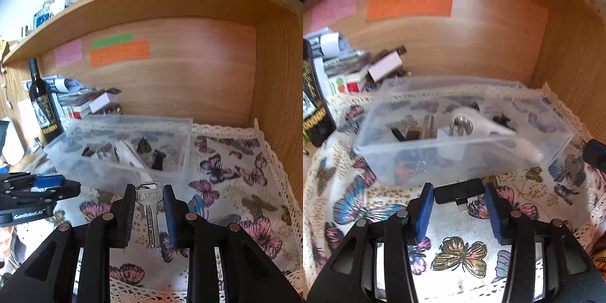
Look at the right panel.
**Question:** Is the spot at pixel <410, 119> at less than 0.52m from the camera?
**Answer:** yep

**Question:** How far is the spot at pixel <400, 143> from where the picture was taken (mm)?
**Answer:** 106mm.

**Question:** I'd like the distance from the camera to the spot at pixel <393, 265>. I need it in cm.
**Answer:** That's 4.1cm.

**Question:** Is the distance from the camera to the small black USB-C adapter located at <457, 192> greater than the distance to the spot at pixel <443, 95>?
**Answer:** nope

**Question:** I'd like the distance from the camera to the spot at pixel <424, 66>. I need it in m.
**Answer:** I'd estimate 0.321m.

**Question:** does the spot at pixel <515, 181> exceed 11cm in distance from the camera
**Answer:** yep

